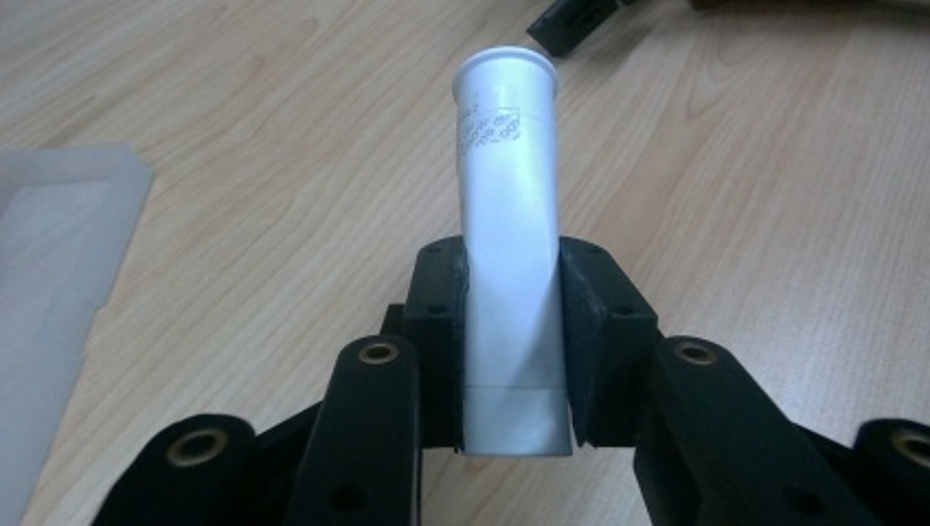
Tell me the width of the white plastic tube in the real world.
1.8 centimeters
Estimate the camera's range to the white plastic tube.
9.6 centimeters
